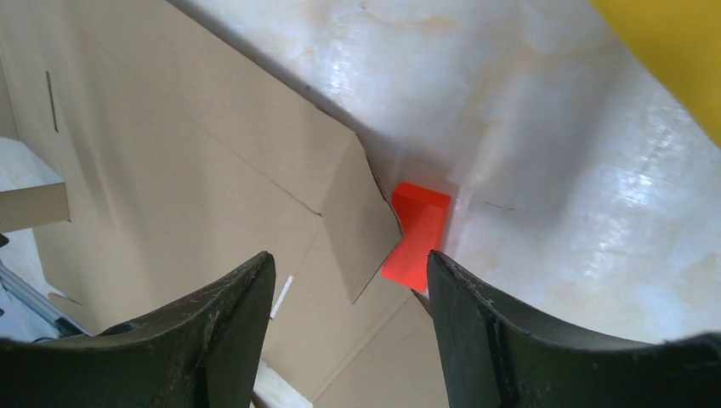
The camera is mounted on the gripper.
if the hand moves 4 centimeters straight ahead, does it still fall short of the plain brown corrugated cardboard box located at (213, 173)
yes
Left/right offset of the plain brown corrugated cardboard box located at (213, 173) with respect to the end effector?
Close to 3.7 inches left.
